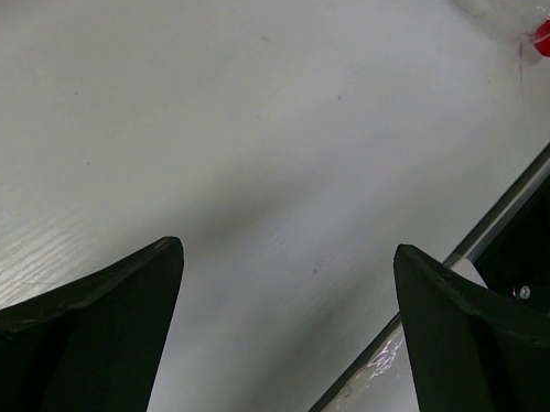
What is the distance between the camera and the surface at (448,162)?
31 centimeters.
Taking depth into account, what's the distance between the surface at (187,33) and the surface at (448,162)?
20 centimeters.
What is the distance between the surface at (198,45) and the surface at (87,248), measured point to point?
13 centimeters.
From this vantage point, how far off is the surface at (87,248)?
23 centimeters.
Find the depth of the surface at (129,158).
24 centimeters.
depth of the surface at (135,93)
24 centimeters.
